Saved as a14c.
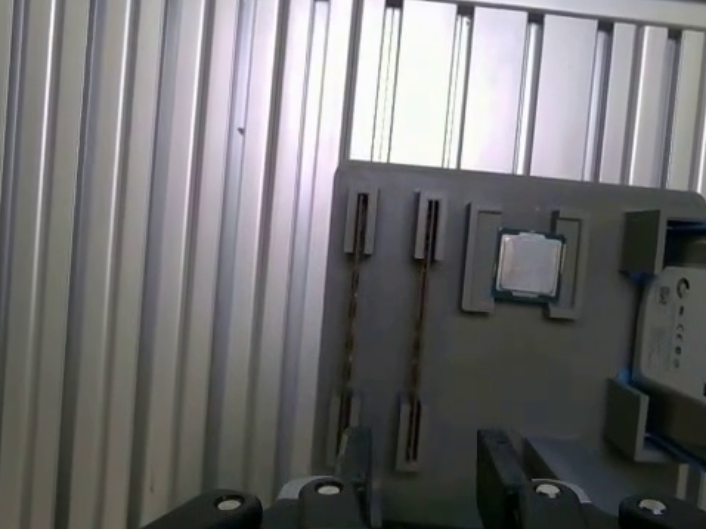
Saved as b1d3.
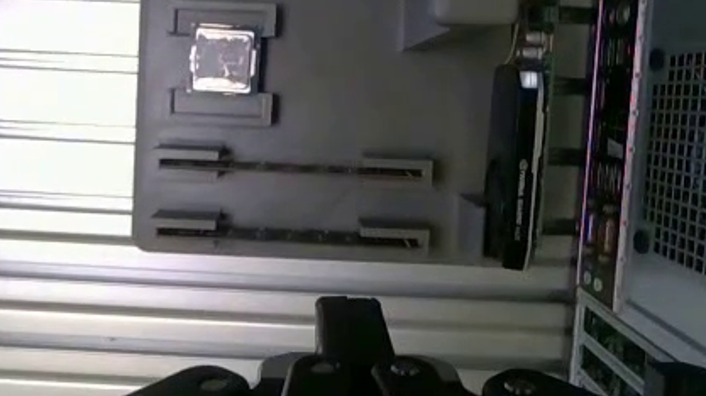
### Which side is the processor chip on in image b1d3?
left

